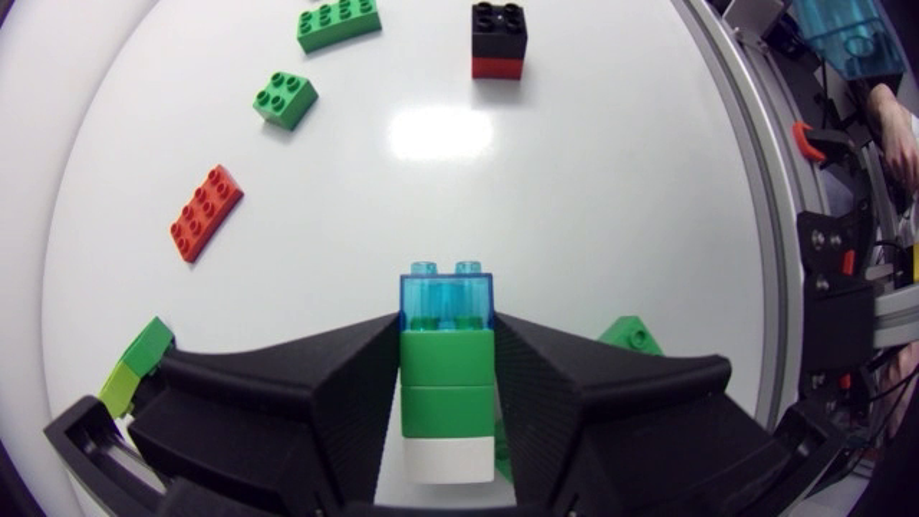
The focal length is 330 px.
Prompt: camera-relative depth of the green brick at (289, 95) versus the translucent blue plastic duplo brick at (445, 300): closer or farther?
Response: farther

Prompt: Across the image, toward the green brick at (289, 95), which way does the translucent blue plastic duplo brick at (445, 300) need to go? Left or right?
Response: left

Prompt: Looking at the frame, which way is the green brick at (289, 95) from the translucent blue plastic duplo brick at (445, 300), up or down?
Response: up

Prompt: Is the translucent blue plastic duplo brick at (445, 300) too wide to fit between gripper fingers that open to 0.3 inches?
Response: yes

